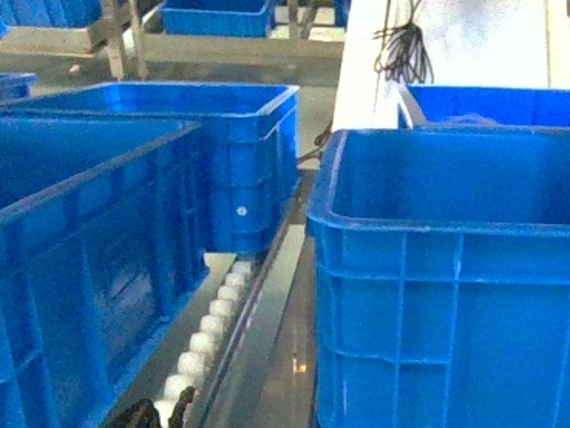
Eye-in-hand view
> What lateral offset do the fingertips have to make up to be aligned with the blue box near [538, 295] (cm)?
Roughly 7.4cm to the right.
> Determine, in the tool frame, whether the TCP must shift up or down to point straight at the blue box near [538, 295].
It's down in the gripper's frame.
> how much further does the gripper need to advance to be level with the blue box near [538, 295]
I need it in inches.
The blue box near [538, 295] is 7.8in ahead.
